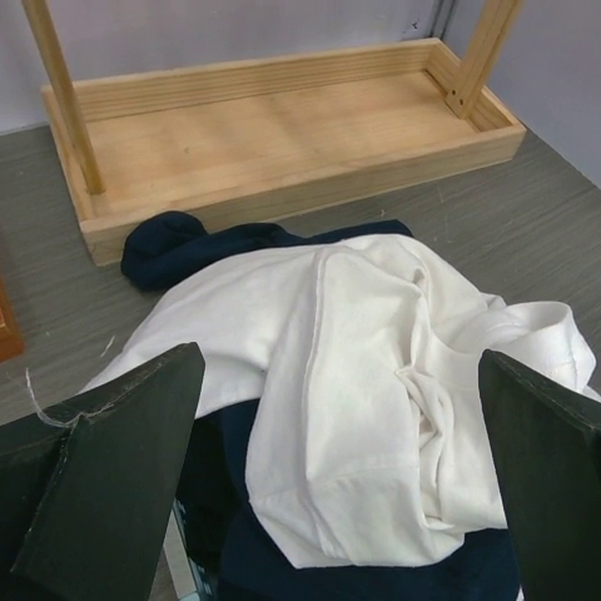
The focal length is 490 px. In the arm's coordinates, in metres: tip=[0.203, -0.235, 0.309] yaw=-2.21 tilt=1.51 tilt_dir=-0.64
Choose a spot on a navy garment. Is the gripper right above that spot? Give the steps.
Navy garment: pixel (169, 247)
Where the gripper would land: (305, 462)
Offset right in the picture ≈ -0.129 m
Offset up in the picture ≈ 0.241 m
Picture right, in the arm's axes = (cos(yaw), sin(yaw)) = (cos(-2.21), sin(-2.21)) = (-0.597, -0.803)
Picture up, in the arm's axes = (-sin(yaw), cos(yaw)) = (0.803, -0.597)
Move = offset right × picture right + offset up × picture up = -0.129 × (-0.597, -0.803) + 0.241 × (0.803, -0.597) = (0.271, -0.040) m
Goal = tip + move = (0.203, -0.235) + (0.271, -0.040) = (0.474, -0.275) m
Length of the move = √(0.271² + (-0.040)²) = 0.274 m
Lined up (within 0.02 m)? 0.274 ≥ 0.02, so no
